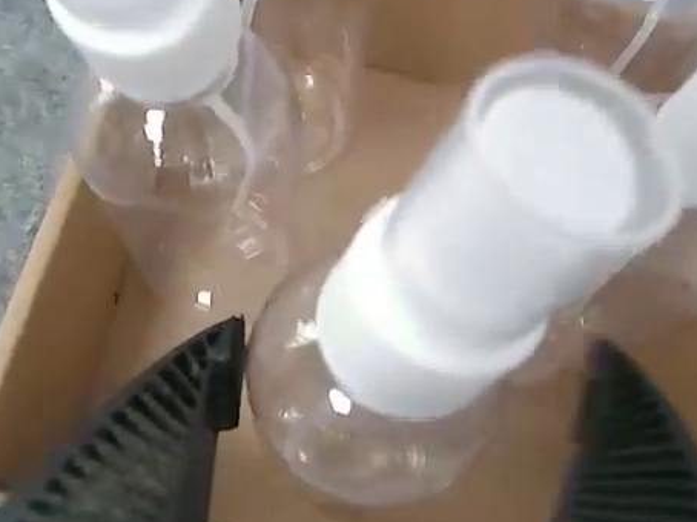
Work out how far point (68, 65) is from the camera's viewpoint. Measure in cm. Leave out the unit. 23.2
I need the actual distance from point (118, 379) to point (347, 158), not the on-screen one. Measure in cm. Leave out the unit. 9.9
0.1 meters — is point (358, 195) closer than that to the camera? No.
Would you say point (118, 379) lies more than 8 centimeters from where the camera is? Yes.
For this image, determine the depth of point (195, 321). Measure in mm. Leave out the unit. 209
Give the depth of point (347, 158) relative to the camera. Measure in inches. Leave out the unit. 9.0
